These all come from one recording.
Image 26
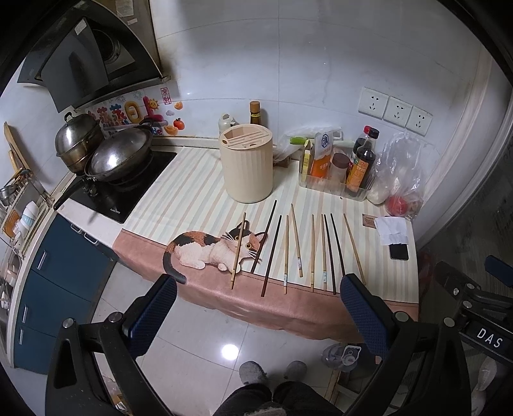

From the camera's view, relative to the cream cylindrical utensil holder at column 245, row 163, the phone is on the right.
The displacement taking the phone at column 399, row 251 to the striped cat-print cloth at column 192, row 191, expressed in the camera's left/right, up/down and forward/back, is 669 millimetres to the left, 197 millimetres up and 152 millimetres forward.
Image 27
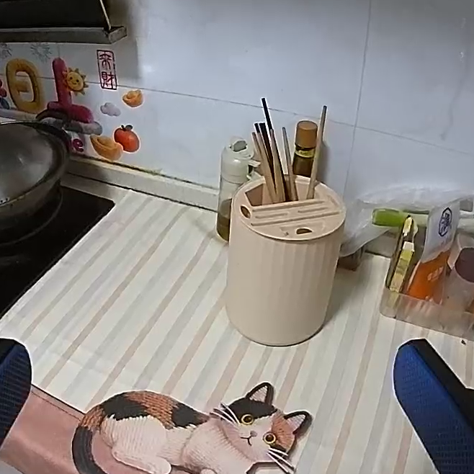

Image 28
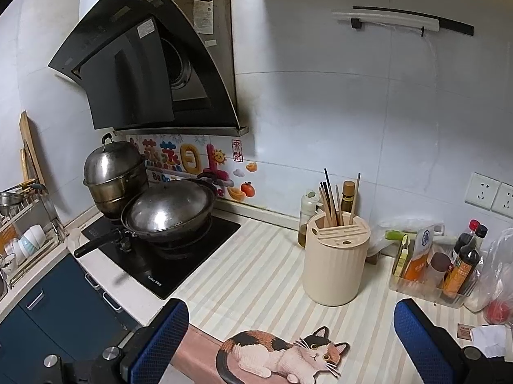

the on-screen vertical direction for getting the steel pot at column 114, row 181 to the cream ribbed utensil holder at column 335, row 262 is down
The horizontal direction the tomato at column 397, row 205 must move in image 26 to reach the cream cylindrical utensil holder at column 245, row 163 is left.
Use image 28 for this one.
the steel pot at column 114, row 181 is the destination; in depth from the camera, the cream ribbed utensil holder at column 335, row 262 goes farther
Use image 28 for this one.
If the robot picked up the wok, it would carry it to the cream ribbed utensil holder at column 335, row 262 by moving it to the right in the frame.
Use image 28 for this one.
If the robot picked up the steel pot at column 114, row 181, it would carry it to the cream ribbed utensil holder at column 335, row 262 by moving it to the right in the frame.
